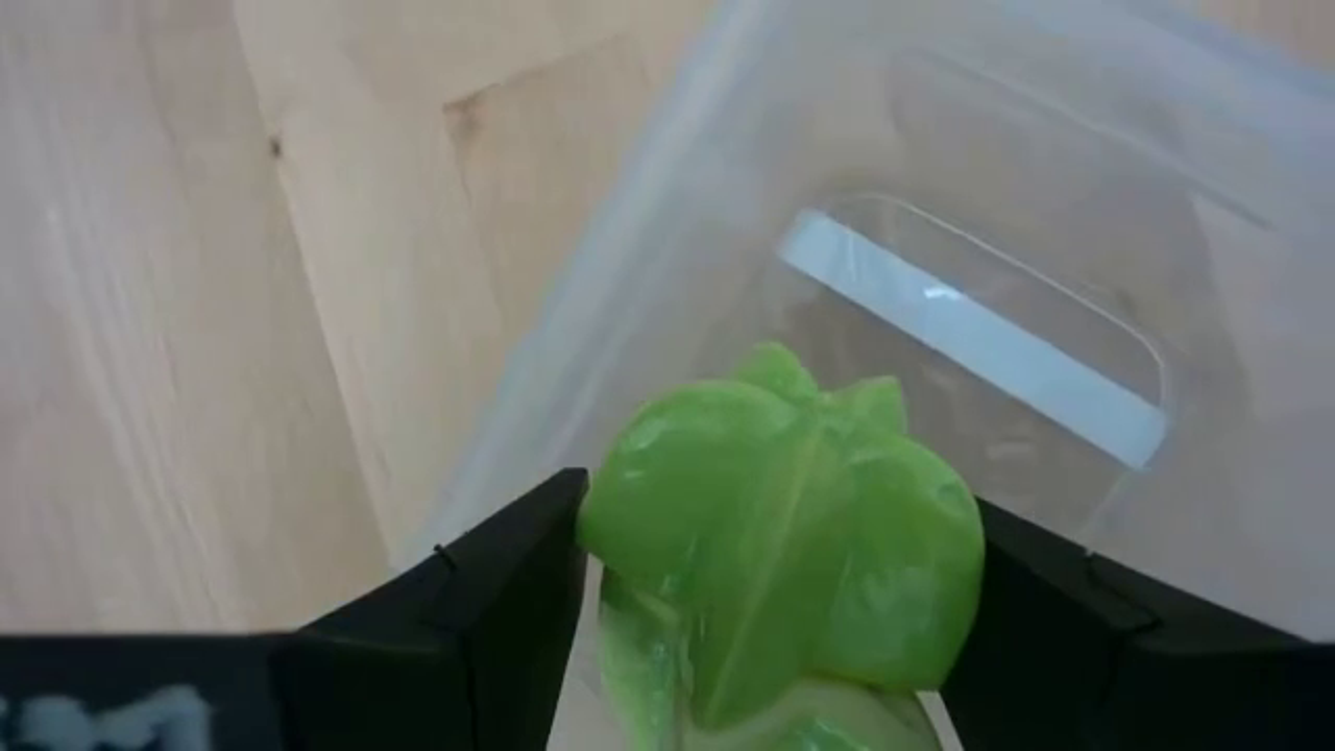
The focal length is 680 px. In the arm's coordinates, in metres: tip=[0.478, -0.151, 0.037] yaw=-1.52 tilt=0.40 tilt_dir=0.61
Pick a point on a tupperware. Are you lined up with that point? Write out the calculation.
Tupperware: pixel (981, 249)
Where the gripper would land: (735, 494)
Error right in the picture ≈ 0.044 m
Error up in the picture ≈ 0.044 m
Picture right, in the arm's axes = (cos(yaw), sin(yaw)) = (cos(-1.52), sin(-1.52)) = (0.051, -0.999)
Picture up, in the arm's axes = (-sin(yaw), cos(yaw)) = (0.999, 0.051)
Move = error right × picture right + error up × picture up = 0.044 × (0.051, -0.999) + 0.044 × (0.999, 0.051) = (0.046, -0.042) m
Goal = tip + move = (0.478, -0.151) + (0.046, -0.042) = (0.524, -0.193) m
Distance to move = √(0.046² + (-0.042)²) = 0.062 m
Lined up (within 0.02 m)? 0.062 ≥ 0.02, so no
